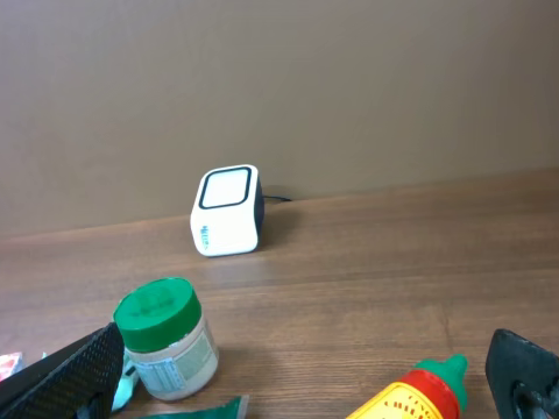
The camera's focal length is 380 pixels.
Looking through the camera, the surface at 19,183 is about 72 cm away.
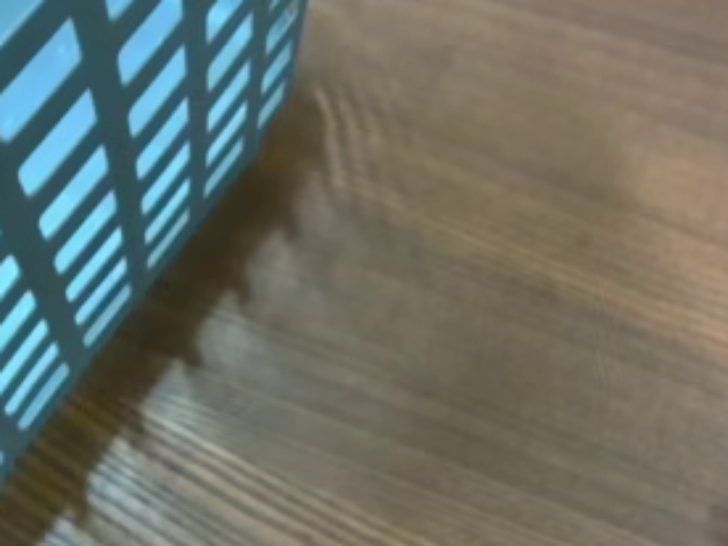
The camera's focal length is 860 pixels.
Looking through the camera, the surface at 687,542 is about 33 cm away.
